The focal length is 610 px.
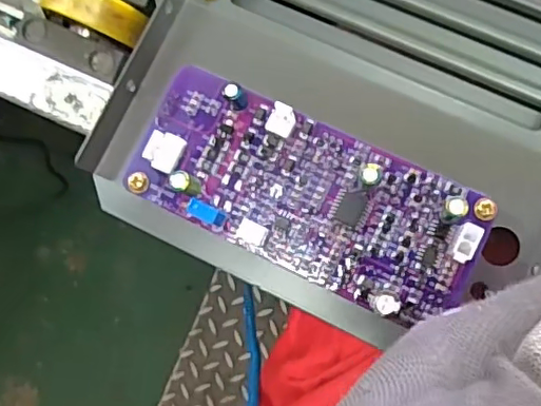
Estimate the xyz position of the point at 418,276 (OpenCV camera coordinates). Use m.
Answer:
(0.045, 0.023, 0.185)

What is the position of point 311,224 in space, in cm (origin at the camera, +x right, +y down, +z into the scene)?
(1.3, 0.7, 19.4)

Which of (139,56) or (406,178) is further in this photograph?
(139,56)

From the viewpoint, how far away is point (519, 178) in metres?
0.198

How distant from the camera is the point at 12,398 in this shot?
1.110m

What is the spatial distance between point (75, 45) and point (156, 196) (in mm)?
117

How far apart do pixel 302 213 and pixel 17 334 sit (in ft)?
3.526

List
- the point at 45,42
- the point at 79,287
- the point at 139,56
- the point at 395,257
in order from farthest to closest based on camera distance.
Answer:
the point at 79,287, the point at 45,42, the point at 139,56, the point at 395,257

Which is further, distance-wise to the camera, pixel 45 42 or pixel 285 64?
pixel 45 42

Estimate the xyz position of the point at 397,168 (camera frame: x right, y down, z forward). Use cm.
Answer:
(4.0, -1.1, 19.1)

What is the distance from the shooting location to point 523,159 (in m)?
0.198

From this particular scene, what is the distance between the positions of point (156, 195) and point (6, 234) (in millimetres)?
1004

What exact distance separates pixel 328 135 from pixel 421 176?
0.107 feet

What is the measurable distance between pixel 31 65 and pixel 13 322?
0.994 metres

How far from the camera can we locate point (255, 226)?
19.0 cm

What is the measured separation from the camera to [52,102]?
9.97 inches

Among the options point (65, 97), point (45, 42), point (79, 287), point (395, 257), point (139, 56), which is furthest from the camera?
point (79, 287)

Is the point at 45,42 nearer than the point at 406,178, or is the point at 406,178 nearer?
the point at 406,178

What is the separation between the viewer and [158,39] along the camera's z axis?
0.221 metres

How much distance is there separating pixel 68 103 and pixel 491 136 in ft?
0.542

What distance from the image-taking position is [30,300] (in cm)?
112.8

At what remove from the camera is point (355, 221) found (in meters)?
0.191

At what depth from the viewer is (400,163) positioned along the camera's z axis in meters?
0.191
